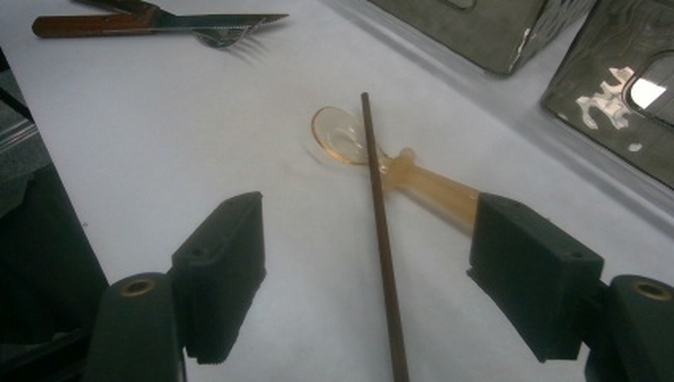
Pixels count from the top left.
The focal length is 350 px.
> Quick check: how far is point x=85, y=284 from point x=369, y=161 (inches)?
Straight line: 8.6 inches.
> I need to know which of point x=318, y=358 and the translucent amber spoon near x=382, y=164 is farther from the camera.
That would be the translucent amber spoon near x=382, y=164.
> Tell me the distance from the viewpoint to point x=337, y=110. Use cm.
Estimated at 21.7 centimetres.
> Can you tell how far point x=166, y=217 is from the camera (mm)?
189 millimetres from the camera.
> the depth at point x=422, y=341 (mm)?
Around 150 millimetres.
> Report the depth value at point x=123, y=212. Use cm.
The depth is 19.2 centimetres.
